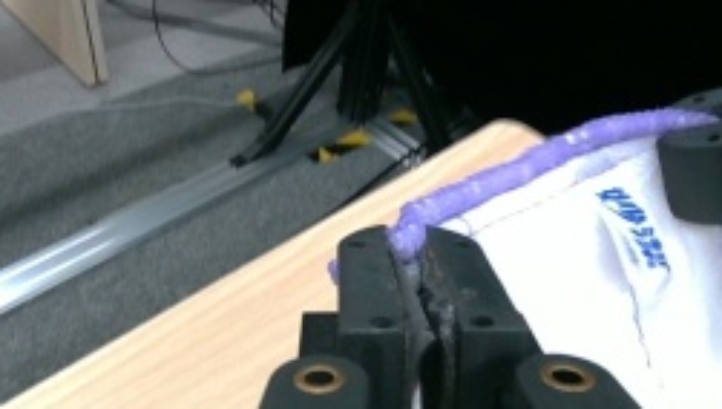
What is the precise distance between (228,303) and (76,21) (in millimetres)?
1289

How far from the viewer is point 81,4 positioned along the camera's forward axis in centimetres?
140.1

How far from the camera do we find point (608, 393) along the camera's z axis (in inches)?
2.60

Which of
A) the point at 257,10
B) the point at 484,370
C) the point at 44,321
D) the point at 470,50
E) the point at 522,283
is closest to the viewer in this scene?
the point at 484,370

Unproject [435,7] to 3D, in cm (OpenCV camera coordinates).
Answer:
(16.0, -42.1, 135.5)

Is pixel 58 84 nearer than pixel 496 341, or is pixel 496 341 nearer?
pixel 496 341

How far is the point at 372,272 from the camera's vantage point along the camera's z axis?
0.091 m

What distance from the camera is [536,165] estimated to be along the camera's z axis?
0.428 ft

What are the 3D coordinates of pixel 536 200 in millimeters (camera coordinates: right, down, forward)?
(35, -1, 126)

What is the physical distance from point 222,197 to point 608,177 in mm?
1260

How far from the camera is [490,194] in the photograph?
12.7cm

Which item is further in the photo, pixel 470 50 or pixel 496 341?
pixel 470 50

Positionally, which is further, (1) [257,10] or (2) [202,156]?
(1) [257,10]

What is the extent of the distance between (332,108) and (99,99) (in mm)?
571

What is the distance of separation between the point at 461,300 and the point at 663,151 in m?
0.087

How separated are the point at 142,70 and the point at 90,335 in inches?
31.80

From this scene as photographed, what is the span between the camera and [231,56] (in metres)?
1.722

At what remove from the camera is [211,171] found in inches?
54.66

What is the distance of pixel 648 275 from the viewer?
0.121m

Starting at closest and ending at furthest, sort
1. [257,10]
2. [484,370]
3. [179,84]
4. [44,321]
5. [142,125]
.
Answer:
[484,370] → [44,321] → [142,125] → [179,84] → [257,10]

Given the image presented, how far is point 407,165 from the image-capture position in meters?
1.504

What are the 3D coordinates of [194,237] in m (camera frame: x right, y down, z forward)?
(-0.338, 0.068, 1.254)

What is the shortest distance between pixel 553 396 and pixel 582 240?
0.063 meters
